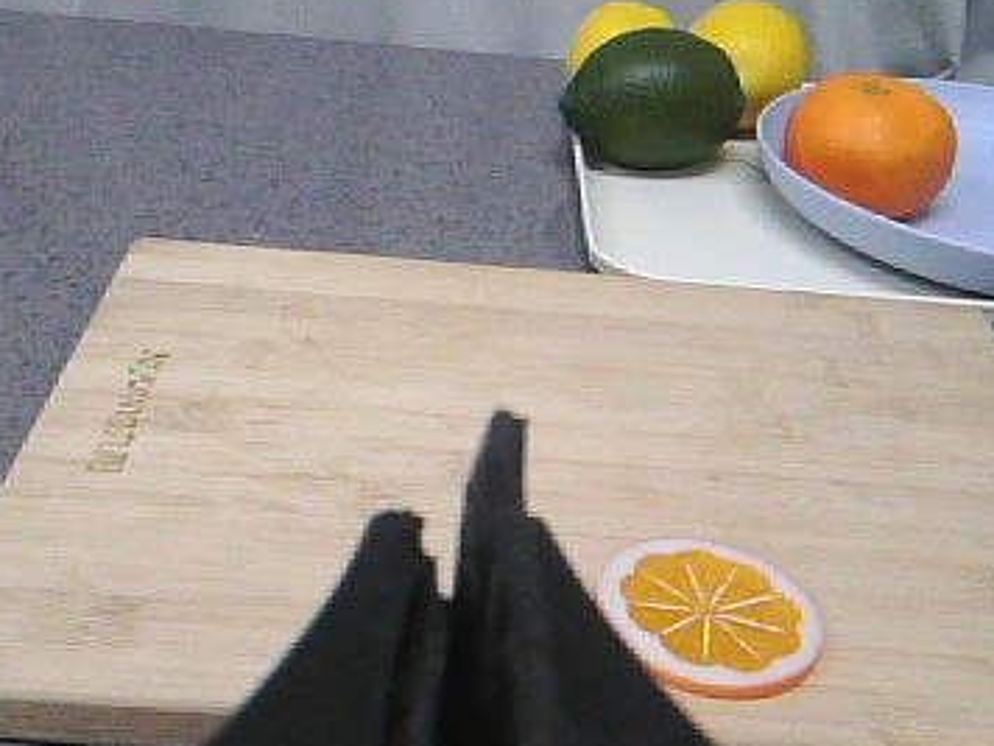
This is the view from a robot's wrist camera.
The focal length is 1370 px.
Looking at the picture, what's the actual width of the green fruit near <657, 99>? ~0.086 meters
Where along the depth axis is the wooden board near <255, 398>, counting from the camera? ~0.435 meters
